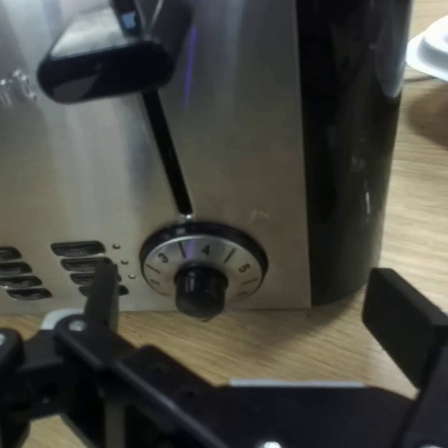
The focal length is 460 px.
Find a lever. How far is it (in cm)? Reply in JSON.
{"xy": [112, 56], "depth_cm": 9.7}
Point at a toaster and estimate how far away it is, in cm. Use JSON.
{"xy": [15, 142], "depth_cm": 14.8}
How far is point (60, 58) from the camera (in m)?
0.10
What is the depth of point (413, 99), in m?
0.29
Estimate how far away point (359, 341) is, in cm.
19.5
